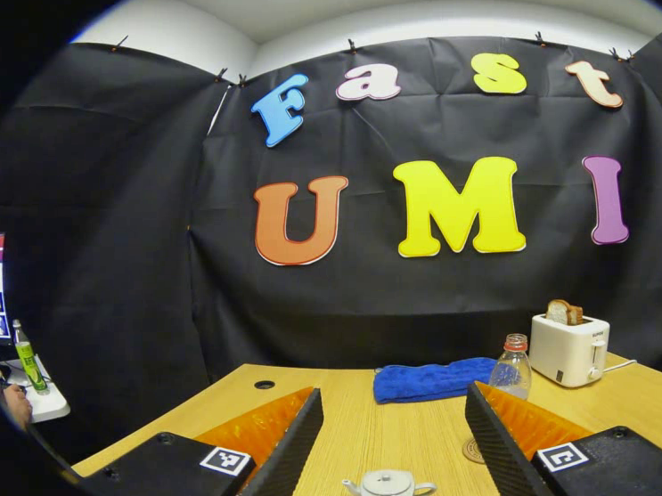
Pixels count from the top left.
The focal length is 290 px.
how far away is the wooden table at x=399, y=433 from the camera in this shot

374 millimetres.

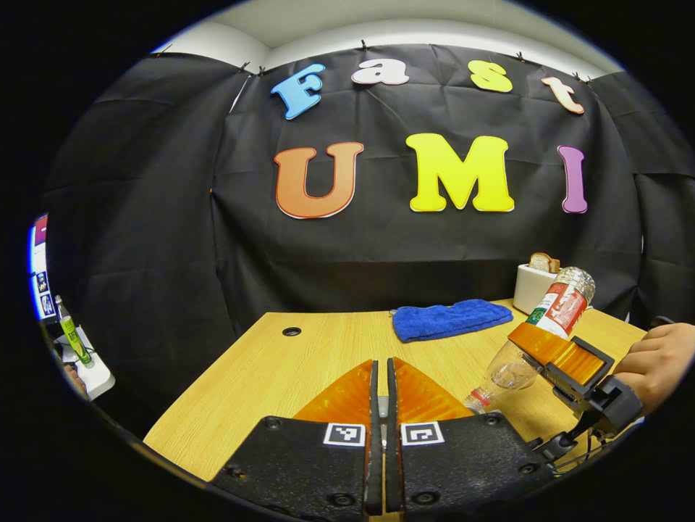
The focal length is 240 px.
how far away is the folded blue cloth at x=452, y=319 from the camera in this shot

535 millimetres.

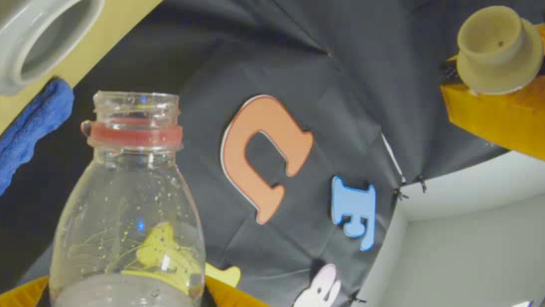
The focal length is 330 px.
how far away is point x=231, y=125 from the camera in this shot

831 millimetres.

